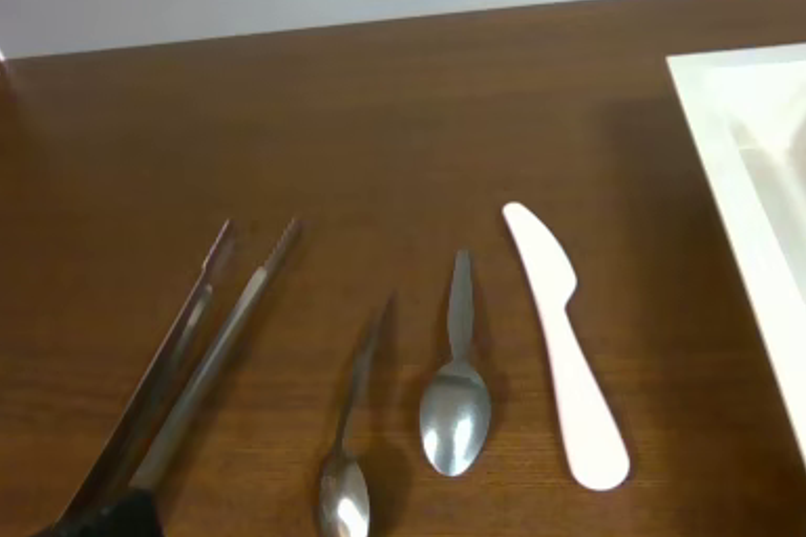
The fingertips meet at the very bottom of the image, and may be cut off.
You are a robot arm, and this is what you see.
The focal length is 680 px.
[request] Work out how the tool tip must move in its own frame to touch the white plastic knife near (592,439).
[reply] Right by 41 mm, down by 99 mm, forward by 140 mm
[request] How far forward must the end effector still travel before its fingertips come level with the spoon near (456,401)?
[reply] 152 mm
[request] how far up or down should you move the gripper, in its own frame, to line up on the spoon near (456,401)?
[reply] Down by 90 mm
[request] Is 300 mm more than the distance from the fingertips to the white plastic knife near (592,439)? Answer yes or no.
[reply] Yes
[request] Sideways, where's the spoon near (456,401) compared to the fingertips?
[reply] Left by 13 mm
